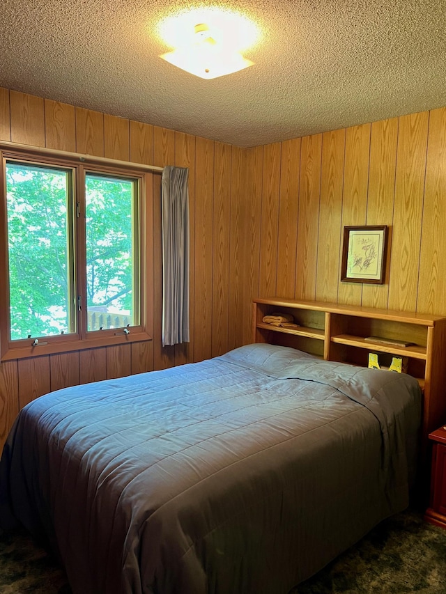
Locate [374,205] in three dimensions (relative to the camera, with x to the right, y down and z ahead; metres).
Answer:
(1.09, -0.66, 3.04)

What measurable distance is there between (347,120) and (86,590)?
3076 mm

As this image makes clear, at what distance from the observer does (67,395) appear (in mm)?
2279

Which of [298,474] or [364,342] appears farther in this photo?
[364,342]

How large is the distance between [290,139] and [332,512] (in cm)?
279

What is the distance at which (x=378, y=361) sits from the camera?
303 centimetres

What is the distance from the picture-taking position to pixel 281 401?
2305 mm

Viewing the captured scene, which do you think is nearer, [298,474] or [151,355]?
[298,474]

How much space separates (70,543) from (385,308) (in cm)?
240

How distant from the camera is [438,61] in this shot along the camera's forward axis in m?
2.03

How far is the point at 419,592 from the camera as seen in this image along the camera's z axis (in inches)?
72.9

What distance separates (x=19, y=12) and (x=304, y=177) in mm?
2324

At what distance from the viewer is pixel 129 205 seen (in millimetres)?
3230

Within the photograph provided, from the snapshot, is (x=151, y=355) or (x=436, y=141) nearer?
(x=436, y=141)

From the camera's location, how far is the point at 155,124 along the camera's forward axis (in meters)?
3.20

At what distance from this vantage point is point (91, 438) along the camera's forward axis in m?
1.82

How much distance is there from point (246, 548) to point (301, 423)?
62 cm

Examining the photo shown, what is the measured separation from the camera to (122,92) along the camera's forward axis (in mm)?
2533

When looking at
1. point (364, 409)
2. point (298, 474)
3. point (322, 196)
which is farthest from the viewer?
point (322, 196)

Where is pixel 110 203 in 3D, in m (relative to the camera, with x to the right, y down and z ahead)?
(-0.83, -0.69, 3.11)

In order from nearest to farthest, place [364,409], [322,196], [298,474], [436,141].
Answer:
[298,474] < [364,409] < [436,141] < [322,196]

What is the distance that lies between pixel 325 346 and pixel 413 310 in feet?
2.10

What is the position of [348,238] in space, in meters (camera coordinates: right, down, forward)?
(0.95, -0.44, 3.21)
